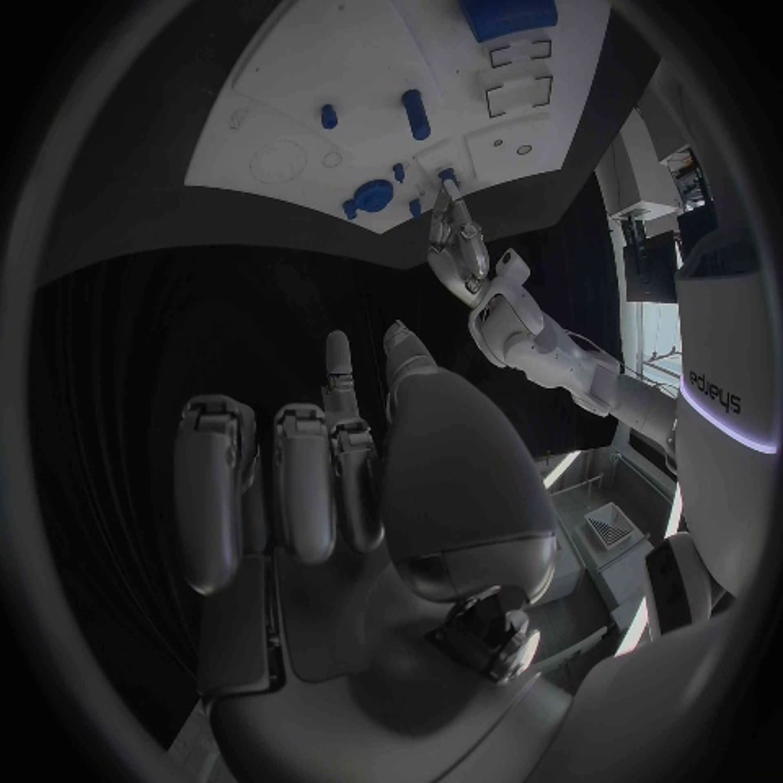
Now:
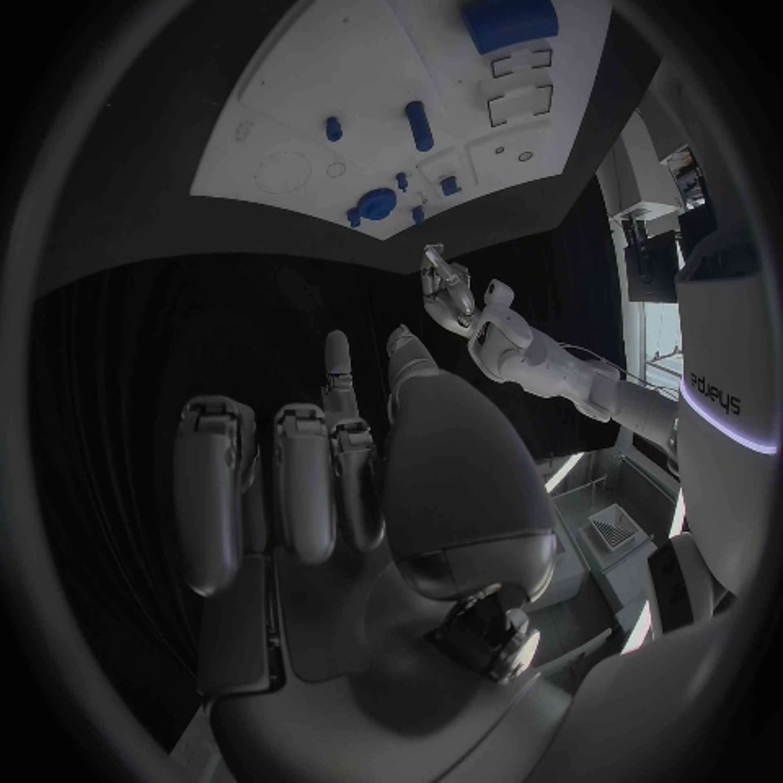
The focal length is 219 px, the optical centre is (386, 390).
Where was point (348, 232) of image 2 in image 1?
[344, 224]
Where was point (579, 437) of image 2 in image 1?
[576, 435]
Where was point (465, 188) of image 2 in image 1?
[463, 181]
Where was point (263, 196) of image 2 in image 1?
[258, 186]
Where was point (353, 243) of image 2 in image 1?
[349, 236]
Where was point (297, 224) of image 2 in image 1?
[293, 215]
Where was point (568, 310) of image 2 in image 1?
[566, 308]
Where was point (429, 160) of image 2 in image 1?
[427, 151]
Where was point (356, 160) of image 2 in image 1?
[352, 150]
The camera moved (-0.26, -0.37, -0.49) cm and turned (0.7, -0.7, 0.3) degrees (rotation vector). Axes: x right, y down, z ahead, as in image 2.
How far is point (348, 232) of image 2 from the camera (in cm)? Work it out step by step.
Match in image 1: (344, 224)
Lens distortion: too large to triangulate
Depth by eye: about 37.6 cm
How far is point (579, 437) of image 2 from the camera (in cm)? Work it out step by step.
Match in image 1: (576, 435)
Lens distortion: too large to triangulate
Depth by eye: about 116.2 cm
